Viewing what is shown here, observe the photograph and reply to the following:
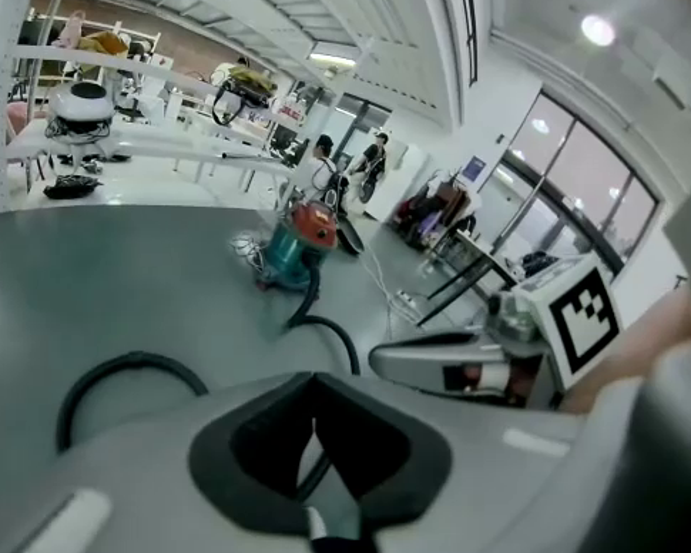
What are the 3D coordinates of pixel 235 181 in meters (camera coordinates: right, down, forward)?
(-1.273, -1.129, 2.179)

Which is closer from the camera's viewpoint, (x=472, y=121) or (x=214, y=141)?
(x=214, y=141)

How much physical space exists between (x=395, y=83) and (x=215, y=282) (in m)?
5.107

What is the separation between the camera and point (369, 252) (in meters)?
2.348

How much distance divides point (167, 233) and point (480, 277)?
6.502 ft

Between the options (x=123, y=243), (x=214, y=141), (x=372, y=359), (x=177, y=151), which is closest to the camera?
(x=372, y=359)

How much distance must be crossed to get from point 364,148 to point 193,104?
516.3cm

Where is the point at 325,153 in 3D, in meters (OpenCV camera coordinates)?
(-0.166, -1.205, 1.905)

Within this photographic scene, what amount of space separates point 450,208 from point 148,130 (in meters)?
4.382

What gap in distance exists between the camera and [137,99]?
1677 mm

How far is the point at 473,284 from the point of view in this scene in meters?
1.498

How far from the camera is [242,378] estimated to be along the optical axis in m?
0.635

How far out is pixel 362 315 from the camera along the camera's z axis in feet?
4.413

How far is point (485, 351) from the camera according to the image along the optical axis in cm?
14.3

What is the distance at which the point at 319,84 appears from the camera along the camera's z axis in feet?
4.629

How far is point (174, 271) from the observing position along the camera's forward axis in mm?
741

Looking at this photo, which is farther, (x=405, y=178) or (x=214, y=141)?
(x=405, y=178)

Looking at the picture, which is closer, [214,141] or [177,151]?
[177,151]

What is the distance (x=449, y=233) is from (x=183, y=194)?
171.12 inches

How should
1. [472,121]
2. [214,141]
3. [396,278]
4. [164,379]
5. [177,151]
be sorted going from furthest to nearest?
1. [472,121]
2. [396,278]
3. [214,141]
4. [177,151]
5. [164,379]

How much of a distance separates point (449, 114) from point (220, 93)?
399.2cm

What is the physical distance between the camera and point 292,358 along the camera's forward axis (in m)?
0.823

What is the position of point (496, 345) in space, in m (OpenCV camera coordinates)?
(0.115, 0.052, 0.148)
